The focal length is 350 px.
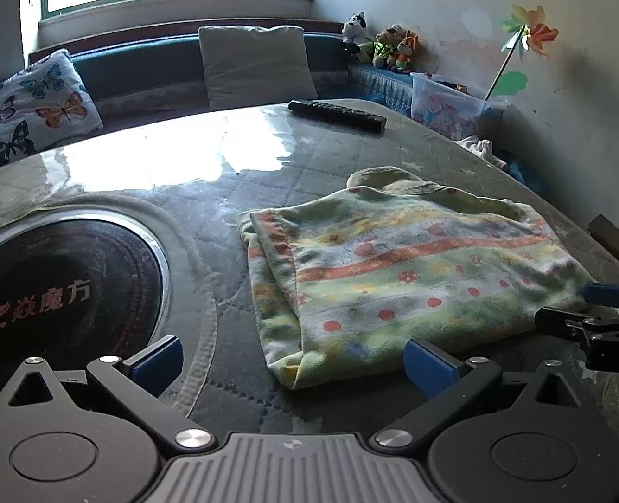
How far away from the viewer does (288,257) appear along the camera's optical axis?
0.24 m

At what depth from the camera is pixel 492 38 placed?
49.93 inches

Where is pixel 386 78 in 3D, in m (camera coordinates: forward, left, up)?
(1.714, -0.436, 0.955)

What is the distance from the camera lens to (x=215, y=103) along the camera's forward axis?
160.5cm

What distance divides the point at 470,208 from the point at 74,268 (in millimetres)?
375

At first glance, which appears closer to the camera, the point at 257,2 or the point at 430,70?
the point at 430,70

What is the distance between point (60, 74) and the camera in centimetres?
110.6

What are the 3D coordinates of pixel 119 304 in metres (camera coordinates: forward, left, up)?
(0.221, 0.137, -0.038)

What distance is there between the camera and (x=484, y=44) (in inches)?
52.06

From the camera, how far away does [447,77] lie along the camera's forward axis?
1.59 metres

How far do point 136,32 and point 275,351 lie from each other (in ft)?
7.20

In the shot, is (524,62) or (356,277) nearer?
(356,277)

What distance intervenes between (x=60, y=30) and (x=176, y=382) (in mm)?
2557

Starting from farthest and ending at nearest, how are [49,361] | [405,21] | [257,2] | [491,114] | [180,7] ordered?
[257,2] > [180,7] > [405,21] > [491,114] > [49,361]

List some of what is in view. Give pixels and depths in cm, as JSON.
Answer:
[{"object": "plastic box", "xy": [445, 109], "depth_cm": 138.0}, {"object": "remote control", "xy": [336, 113], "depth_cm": 54.2}, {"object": "folded fleece garment", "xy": [408, 278], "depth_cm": 23.1}, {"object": "quilted table", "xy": [246, 171], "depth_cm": 37.8}, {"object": "round black cooktop", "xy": [37, 306], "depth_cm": 20.6}]

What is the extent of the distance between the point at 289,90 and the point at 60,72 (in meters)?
1.19

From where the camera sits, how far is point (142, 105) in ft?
4.93

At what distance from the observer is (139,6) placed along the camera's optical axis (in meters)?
1.71
